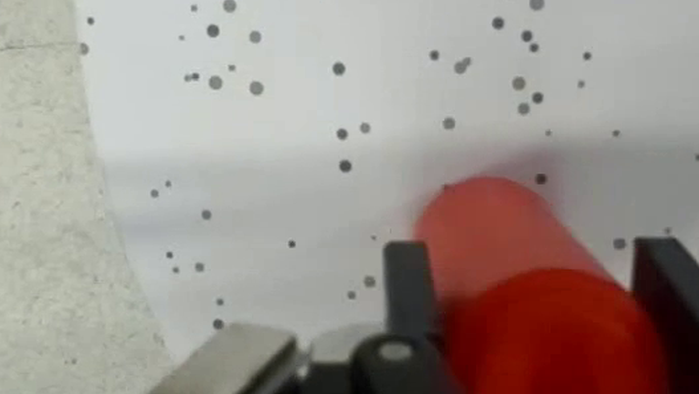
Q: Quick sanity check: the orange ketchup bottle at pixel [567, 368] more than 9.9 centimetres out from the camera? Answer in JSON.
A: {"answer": true}
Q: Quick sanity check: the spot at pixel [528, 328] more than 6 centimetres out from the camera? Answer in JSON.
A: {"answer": true}
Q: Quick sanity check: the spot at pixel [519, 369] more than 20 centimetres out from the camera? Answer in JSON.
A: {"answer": false}
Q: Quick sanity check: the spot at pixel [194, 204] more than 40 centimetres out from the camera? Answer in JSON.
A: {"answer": false}
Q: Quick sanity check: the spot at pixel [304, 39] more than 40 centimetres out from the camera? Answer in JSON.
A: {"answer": false}
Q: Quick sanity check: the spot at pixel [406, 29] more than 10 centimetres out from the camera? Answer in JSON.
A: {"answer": true}
